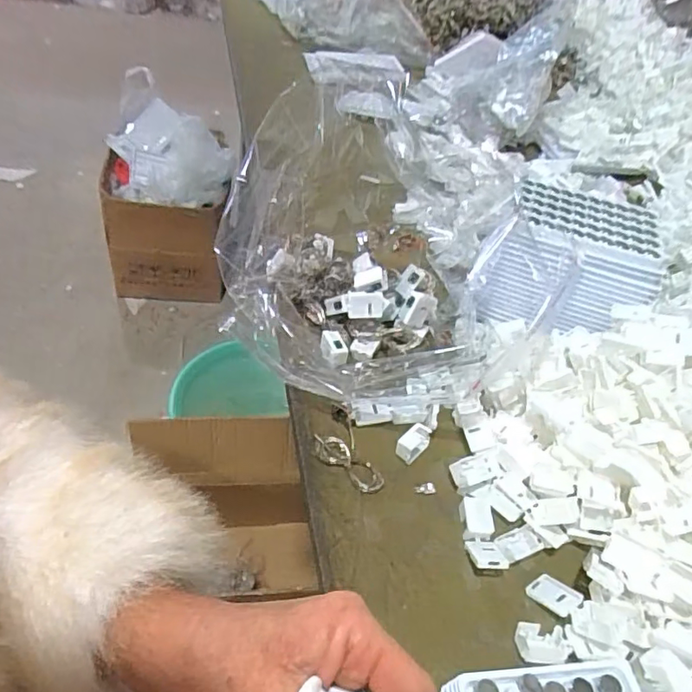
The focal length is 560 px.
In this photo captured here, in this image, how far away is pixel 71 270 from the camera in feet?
5.222

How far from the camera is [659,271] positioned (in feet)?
1.492

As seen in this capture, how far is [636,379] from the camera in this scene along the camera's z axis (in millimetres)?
397

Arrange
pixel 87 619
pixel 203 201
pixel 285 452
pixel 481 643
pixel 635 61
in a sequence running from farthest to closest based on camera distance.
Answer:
pixel 203 201 > pixel 635 61 > pixel 285 452 > pixel 481 643 > pixel 87 619

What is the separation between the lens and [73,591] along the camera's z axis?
214 millimetres

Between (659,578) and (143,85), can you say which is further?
(143,85)

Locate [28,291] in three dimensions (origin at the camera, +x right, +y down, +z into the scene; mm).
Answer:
(-860, -145, 1504)

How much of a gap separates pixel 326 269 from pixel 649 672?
35.8cm

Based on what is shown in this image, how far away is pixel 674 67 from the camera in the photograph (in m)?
0.976

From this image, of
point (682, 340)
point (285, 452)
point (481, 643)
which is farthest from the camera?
point (285, 452)

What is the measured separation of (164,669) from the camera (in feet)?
0.669

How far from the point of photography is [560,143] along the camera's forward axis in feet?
2.502

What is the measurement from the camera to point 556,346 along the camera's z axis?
433 mm

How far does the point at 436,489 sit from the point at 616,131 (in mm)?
649

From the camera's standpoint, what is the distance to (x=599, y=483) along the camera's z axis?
36.1 centimetres

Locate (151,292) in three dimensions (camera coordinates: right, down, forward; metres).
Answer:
(-0.507, -0.138, 1.462)

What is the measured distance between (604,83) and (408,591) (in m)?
0.983

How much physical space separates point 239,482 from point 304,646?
29.99 inches

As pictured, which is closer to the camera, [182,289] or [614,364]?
[614,364]

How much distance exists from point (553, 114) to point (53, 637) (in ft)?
2.766

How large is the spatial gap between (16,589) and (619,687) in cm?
28.6

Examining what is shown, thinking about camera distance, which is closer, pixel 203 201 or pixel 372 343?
pixel 372 343

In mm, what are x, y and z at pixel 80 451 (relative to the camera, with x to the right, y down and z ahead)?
(-134, 53, 275)
